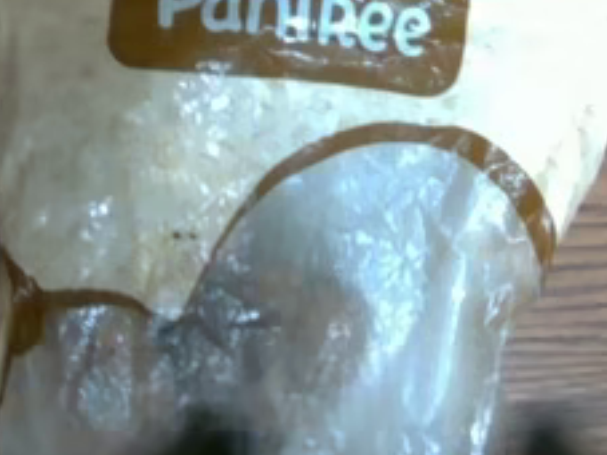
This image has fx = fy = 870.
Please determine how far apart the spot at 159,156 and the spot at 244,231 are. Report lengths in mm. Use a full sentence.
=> Between the spot at 159,156 and the spot at 244,231, the distance is 23 mm.
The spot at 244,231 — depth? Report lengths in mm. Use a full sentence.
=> The distance between the lens and the spot at 244,231 is 180 mm.
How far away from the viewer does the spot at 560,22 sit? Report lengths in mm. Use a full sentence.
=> The spot at 560,22 lies at roughly 177 mm from the camera.
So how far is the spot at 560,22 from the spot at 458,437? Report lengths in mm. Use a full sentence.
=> The spot at 560,22 and the spot at 458,437 sit about 93 mm from each other.
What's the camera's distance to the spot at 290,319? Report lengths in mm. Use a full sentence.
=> Looking through the camera, the spot at 290,319 is about 186 mm away.
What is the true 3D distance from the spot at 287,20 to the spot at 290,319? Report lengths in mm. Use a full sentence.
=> Between the spot at 287,20 and the spot at 290,319, the distance is 62 mm.
